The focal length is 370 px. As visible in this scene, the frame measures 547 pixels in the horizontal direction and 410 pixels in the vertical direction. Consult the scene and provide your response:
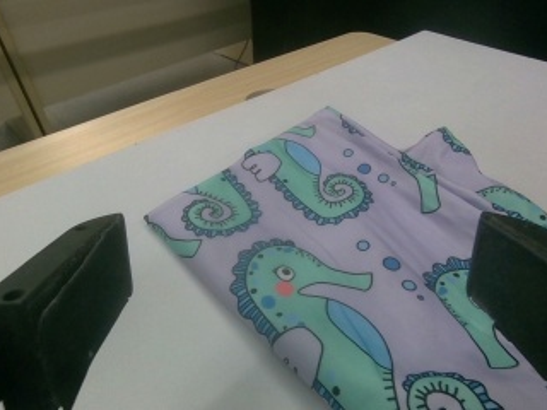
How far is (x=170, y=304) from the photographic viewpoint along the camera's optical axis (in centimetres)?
17.5

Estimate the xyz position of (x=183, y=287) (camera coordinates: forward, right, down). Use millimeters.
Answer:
(183, -45, 41)

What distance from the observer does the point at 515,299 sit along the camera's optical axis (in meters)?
0.08

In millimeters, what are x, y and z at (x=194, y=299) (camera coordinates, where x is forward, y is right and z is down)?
(178, -39, 46)

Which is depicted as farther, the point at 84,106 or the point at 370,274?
the point at 84,106

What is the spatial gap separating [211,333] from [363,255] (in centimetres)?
8.1

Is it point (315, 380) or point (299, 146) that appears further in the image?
point (299, 146)

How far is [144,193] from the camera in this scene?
0.23 m

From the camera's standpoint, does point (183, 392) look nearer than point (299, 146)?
Yes

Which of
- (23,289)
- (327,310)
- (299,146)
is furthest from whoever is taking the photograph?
(299,146)

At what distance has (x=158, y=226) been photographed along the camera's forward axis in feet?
0.67

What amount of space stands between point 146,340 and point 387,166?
0.537ft

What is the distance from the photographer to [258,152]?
0.24 m

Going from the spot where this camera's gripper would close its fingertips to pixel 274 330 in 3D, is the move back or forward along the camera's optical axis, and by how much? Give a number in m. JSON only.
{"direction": "forward", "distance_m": 0.036}

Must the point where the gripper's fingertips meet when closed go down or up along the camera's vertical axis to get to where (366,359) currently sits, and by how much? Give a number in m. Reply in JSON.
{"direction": "down", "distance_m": 0.049}

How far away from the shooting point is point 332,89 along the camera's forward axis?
0.35 meters

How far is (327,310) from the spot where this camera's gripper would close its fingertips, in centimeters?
6.0

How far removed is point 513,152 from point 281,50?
3.863ft

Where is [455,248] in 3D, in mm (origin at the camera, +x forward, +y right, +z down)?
(189, 91, 22)

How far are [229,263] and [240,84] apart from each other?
11.02 inches

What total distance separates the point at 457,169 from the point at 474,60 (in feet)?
0.87

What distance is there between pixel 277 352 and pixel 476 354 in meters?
0.07

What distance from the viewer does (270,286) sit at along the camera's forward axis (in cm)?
16.7

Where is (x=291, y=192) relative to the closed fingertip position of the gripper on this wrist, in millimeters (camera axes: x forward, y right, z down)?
(103, 5, -15)

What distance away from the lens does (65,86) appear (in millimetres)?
1224

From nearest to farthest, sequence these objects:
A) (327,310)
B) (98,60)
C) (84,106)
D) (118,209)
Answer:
(327,310) < (118,209) < (98,60) < (84,106)

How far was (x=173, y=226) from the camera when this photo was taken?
200 millimetres
